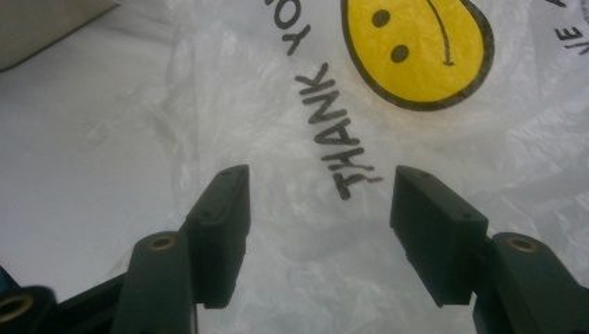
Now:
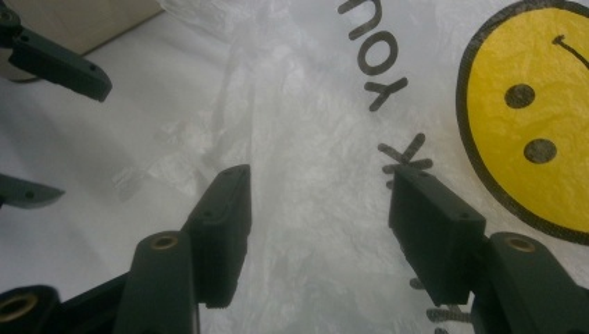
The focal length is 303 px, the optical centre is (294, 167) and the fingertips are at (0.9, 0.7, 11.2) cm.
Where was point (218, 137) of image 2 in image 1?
[170, 90]
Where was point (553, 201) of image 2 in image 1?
[412, 86]
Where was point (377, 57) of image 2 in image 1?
[287, 14]
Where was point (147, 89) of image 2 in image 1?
[107, 67]
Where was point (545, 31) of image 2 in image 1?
out of view
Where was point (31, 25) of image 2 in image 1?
out of view
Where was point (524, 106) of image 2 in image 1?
[384, 24]
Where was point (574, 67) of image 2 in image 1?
out of view
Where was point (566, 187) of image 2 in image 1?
[418, 75]
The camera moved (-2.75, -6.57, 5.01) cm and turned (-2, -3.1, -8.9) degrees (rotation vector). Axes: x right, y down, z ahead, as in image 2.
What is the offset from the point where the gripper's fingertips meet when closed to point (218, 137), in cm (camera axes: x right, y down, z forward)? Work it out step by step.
Match in image 1: (170, 90)
Lens distortion: small
Without the rotation = (170, 90) rotated by (2, 3.1, 8.9) degrees = (201, 63)
Disparity in y = 63 − 137 = -74 px
Pixels from centre = 63 − 167 = -104 px
Depth = (focal length × move down − pixels from centre × move ahead) / disparity = (303 × (-6.57) − (-104) × 5.01) / (-74) = (-1990.71 − (-521.04)) / (-74) = -1469.67 / (-74) = 19.9 cm
Right of the camera = (x − centre x) × depth / focal length = (218 − 294) × 19.9 / 303 = -5.0 cm
Down from the camera = (y − centre y) × depth / focal length = (137 − 167) × 19.9 / 303 = -2.0 cm
Offset = (right, down, depth) − fingertips = (-5.0, -2.0, 19.9) − (0.9, 0.7, 11.2) = (-5.9, -2.7, 8.7) cm
Between the fingers? no
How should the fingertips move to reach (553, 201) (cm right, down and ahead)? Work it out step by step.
Match in image 1: (412, 86)
Lens distortion: small
Without the rotation = (412, 86) rotated by (2, 3.1, 8.9) degrees = (445, 94)
Disparity in x = 445 − 553 = -108 px
Pixels from centre = 445 − 294 = 151 px
Depth = (focal length × move right − pixels from centre × move ahead) / disparity = (303 × (-2.75) − 151 × 5.01) / (-108) = (-833.25 − 756.51) / (-108) = -1589.76 / (-108) = 14.7 cm
Right of the camera = (x − centre x) × depth / focal length = (553 − 294) × 14.7 / 303 = 12.6 cm
Down from the camera = (y − centre y) × depth / focal length = (201 − 167) × 14.7 / 303 = 1.6 cm
Offset = (right, down, depth) − fingertips = (12.6, 1.6, 14.7) − (0.9, 0.7, 11.2) = (11.7, 0.9, 3.5) cm
Between the fingers? no
